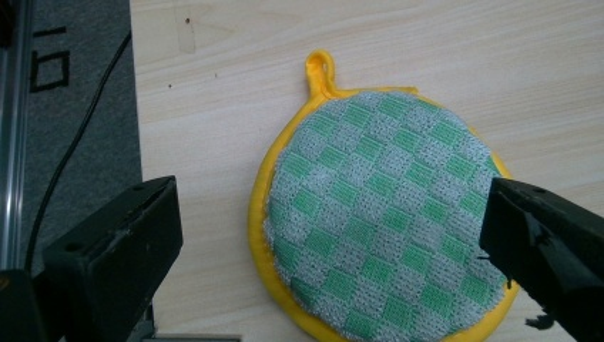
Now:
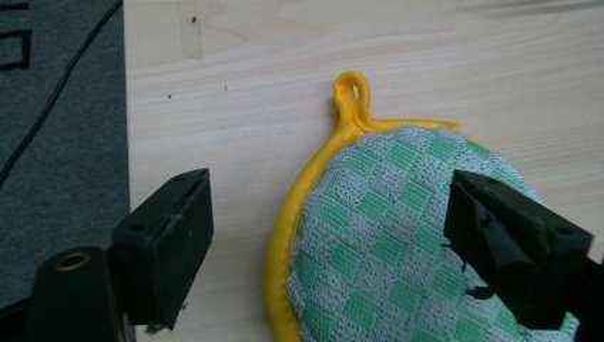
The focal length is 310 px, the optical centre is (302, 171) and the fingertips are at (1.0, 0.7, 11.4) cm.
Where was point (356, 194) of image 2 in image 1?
[315, 147]
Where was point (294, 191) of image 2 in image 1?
[269, 153]
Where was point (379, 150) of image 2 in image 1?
[336, 112]
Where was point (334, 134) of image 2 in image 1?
[304, 105]
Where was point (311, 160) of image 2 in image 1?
[285, 128]
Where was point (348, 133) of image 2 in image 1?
[316, 103]
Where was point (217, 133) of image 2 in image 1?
[209, 113]
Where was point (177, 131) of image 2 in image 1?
[177, 114]
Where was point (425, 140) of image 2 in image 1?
[377, 101]
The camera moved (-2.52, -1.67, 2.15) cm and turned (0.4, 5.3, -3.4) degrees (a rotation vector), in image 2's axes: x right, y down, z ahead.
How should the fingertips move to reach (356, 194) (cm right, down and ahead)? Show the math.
Match in image 1: (315, 147)
Lens distortion: small
Corrected for the turn = (315, 147) rotated by (-0.4, -5.3, 3.4) degrees = (288, 149)
Parallax in x = 288 - 356 = -68 px
Pixels from centre = 288 - 302 = -14 px
Depth = (focal length · move right - pixels from centre · move ahead) / parallax = (310 · (-2.52) - (-14) · 2.15) / (-68) = (-781.2 - (-30.1)) / (-68) = -751.1 / (-68) = 11.0 cm
Right of the camera = (x - centre x) · depth / focal length = (356 - 302) · 11.0 / 310 = 1.9 cm
Down from the camera = (y - centre y) · depth / focal length = (194 - 171) · 11.0 / 310 = 0.8 cm
From the fingertips = (right, down, depth) - fingertips = (1.9, 0.8, 11.0) - (1.0, 0.7, 11.4) = (0.9, 0.1, -0.4) cm
Is that point where the fingertips would close? yes
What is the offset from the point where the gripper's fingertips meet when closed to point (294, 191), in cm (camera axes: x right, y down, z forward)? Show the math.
Match in image 1: (269, 153)
Lens distortion: small
Corrected for the turn = (269, 153) rotated by (-0.4, -5.3, 3.4) degrees = (241, 152)
Parallax in x = 241 - 294 = -53 px
Pixels from centre = 241 - 302 = -61 px
Depth = (focal length · move right - pixels from centre · move ahead) / parallax = (310 · (-2.52) - (-61) · 2.15) / (-53) = (-781.2 - (-131.15)) / (-53) = -650.05 / (-53) = 12.3 cm
Right of the camera = (x - centre x) · depth / focal length = (294 - 302) · 12.3 / 310 = -0.3 cm
Down from the camera = (y - centre y) · depth / focal length = (191 - 171) · 12.3 / 310 = 0.8 cm
From the fingertips = (right, down, depth) - fingertips = (-0.3, 0.8, 12.3) - (1.0, 0.7, 11.4) = (-1.3, 0.1, 0.9) cm
Is that point where the fingertips would close? maybe
